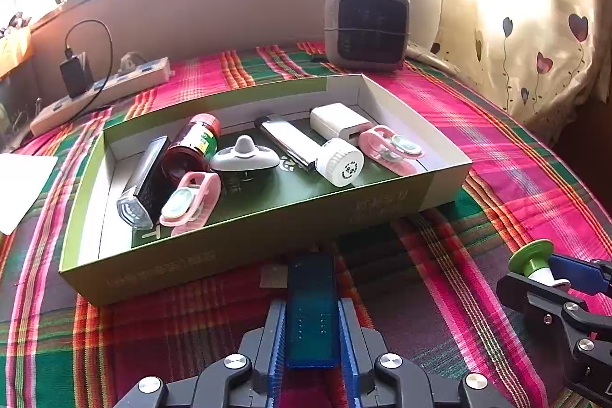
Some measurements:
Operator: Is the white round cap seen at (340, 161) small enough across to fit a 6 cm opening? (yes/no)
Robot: Yes.
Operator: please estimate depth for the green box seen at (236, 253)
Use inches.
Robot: Around 5.2 in.
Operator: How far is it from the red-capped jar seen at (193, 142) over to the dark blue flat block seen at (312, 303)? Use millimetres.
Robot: Around 121 mm.
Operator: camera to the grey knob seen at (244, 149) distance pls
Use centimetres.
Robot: Around 16.9 cm.
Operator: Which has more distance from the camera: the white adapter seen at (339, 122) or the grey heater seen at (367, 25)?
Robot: The grey heater.
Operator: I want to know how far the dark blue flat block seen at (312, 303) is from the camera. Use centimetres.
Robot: Around 12.5 cm.
